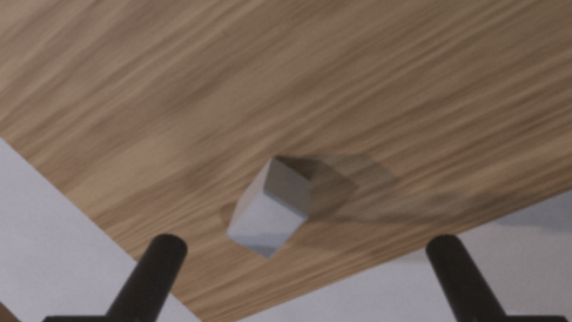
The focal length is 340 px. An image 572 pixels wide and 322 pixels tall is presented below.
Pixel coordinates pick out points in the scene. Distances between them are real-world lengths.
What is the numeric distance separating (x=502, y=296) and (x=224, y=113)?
149 millimetres

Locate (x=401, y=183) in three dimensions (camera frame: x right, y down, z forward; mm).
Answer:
(44, 9, 126)

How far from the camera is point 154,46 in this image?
11.3 cm

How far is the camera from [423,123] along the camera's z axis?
0.115 m

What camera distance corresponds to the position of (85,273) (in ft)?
0.539

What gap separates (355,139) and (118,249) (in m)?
0.116

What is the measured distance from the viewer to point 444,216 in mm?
131

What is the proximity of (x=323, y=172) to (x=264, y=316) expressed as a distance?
8.9 cm

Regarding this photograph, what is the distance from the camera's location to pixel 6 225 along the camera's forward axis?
0.155m

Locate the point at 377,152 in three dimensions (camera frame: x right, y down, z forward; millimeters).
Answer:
(34, -3, 121)

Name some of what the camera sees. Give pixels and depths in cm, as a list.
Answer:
- block (270, 209): 10.7 cm

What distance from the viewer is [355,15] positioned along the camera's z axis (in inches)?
4.02

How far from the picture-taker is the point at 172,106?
0.121 metres

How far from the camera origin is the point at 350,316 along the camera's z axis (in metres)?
0.163

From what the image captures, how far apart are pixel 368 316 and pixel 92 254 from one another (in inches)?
5.25
